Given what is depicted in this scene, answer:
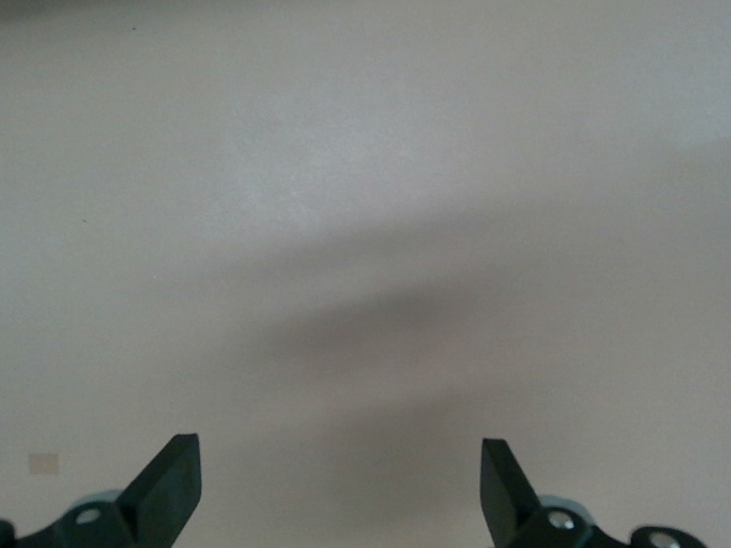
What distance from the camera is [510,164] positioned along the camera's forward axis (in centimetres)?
48.4

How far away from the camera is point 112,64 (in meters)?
0.455

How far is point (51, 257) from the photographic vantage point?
476 millimetres

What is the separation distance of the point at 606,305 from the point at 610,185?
128 mm

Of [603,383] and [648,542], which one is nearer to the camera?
[648,542]

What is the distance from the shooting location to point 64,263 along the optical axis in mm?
478

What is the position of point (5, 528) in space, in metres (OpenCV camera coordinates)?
(-0.084, 0.060, 0.113)

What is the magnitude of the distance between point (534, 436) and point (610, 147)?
1.053ft

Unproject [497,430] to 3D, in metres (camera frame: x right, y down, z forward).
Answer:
(0.145, 0.172, 0.522)

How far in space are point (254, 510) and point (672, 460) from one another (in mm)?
475

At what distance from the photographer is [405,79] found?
0.468m

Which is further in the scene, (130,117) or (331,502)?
(331,502)

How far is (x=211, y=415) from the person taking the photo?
1.658ft

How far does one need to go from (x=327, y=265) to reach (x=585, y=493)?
392mm

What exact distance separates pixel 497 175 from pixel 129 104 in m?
0.368

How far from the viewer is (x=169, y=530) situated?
0.424ft

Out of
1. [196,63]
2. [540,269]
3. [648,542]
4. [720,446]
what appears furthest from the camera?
[720,446]

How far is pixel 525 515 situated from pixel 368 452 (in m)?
0.431

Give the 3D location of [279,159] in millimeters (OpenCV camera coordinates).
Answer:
(-84, -113, 473)

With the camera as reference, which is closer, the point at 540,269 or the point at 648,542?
the point at 648,542

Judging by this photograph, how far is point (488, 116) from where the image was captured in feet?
1.563

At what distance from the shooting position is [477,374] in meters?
0.512

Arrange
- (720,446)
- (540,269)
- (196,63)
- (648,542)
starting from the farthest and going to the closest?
(720,446) > (540,269) > (196,63) > (648,542)
